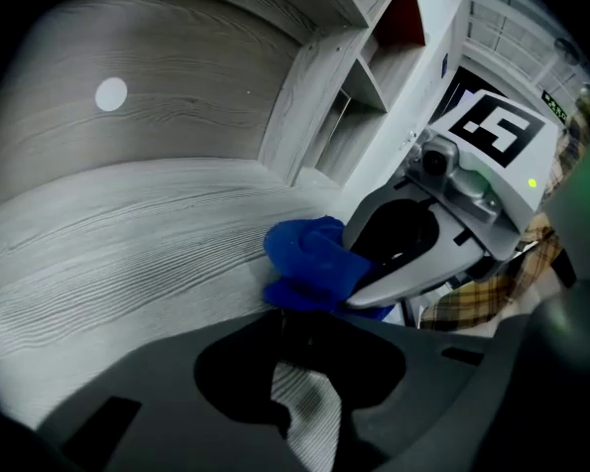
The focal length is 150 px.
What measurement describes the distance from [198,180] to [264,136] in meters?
0.201

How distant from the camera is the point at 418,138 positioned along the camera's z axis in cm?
129.8

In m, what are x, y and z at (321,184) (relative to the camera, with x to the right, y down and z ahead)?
(0.074, -0.143, 0.402)

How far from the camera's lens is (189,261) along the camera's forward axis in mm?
109

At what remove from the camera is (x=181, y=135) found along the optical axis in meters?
0.201

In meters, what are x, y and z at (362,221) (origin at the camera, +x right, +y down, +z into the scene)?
(0.053, -0.012, 0.112)

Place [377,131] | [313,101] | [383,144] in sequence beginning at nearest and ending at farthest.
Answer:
[313,101] → [377,131] → [383,144]

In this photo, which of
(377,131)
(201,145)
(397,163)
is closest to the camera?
(201,145)

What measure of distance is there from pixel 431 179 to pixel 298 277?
12.6cm

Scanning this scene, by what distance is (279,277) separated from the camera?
0.133 m

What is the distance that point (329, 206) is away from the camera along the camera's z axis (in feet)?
1.001

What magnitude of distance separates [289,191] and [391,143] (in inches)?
47.38

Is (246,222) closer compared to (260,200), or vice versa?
(246,222)

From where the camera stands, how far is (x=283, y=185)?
29.0 cm

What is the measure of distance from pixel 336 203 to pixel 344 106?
34.5cm

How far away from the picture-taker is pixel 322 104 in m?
0.203

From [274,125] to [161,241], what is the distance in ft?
1.012

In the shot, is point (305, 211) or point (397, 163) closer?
point (305, 211)

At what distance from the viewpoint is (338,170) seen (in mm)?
473

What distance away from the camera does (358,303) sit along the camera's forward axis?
8.6cm

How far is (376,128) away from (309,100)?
263 mm

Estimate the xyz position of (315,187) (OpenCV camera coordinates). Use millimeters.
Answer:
(52, -120, 363)
